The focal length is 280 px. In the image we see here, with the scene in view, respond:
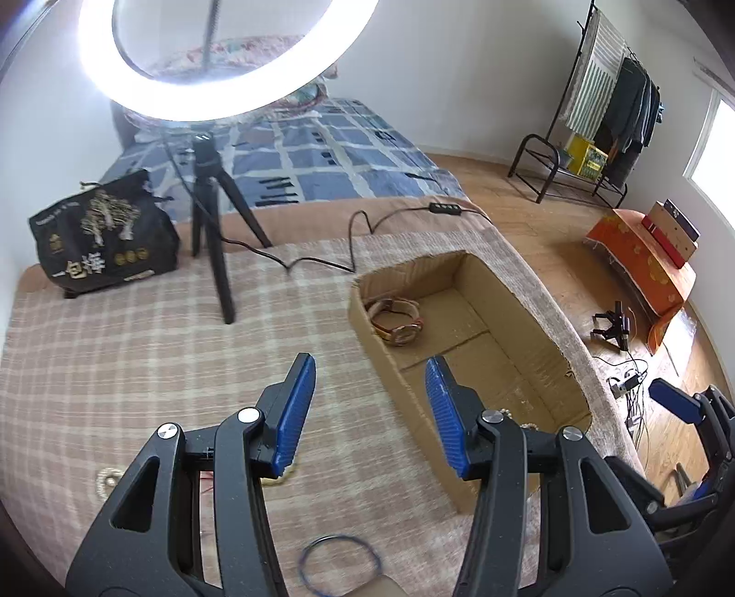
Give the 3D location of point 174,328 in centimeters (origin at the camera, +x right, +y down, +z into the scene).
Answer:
(-22.3, 4.4, 26.9)

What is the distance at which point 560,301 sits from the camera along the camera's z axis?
0.908 m

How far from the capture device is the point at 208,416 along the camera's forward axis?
0.716 ft

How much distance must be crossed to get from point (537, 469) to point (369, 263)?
339 mm

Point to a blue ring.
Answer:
(340, 565)

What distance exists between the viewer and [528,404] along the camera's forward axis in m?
0.267

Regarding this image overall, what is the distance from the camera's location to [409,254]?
40.8 cm

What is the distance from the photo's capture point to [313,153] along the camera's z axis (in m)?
0.649

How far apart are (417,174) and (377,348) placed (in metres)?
0.530

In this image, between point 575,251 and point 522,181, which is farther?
point 522,181

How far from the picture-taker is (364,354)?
0.294m

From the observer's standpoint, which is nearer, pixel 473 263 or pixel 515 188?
pixel 473 263

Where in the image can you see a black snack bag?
(104,243)

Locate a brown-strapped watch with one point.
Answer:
(397, 321)

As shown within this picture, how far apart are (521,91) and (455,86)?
0.537m

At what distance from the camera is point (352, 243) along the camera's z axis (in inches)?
15.94

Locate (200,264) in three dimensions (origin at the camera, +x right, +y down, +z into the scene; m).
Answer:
(-0.229, -0.034, 0.336)

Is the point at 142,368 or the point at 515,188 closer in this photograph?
the point at 142,368

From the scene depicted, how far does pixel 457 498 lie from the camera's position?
0.189m

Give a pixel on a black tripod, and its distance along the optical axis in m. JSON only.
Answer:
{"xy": [212, 220], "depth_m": 0.247}

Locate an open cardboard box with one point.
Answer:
(367, 294)

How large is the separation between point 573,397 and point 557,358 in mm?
50
